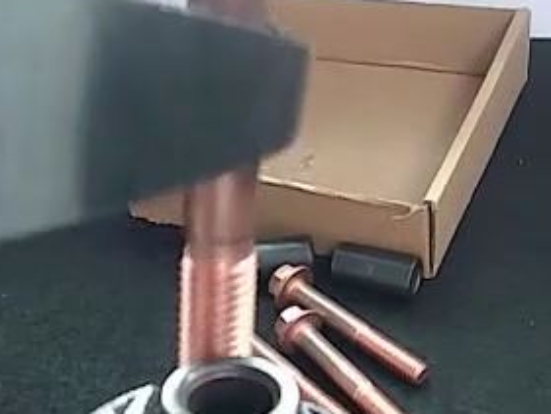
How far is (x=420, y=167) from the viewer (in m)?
0.43

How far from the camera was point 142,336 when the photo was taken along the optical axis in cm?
38.7

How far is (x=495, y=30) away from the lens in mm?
475

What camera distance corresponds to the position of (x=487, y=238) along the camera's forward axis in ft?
1.36

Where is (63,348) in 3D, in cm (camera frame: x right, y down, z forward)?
(-9.4, 6.2, 38.8)

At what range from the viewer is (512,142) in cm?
46.9

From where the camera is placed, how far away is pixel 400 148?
17.63 inches

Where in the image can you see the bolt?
[222, 210]

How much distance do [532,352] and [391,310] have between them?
6.1cm

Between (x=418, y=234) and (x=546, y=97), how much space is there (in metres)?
0.17

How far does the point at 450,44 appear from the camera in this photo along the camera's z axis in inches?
19.20

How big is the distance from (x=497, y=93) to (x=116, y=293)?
0.20 metres

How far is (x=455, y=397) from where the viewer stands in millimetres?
344

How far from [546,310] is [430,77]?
0.556 feet

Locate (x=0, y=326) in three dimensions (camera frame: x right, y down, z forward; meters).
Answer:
(-0.127, 0.055, 0.406)
